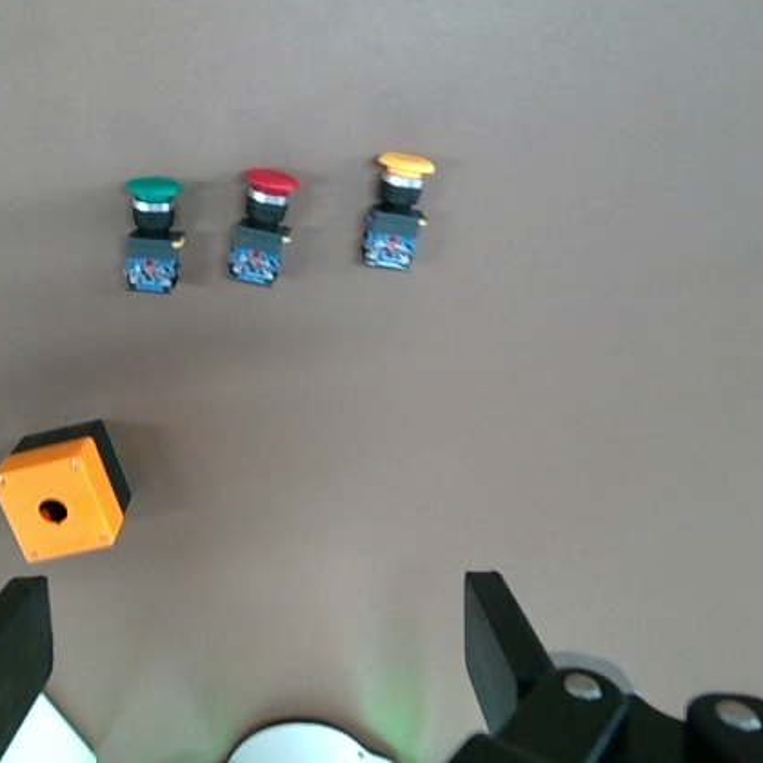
The gripper's remaining advance to be level with the red-capped button @ column 273, row 182 is 33 cm.
Taken left-right from the claw, the orange box @ column 64, row 491 is located 16 cm left.
The approach-axis offset between the TCP and the orange box @ column 64, row 491 is 35 cm.
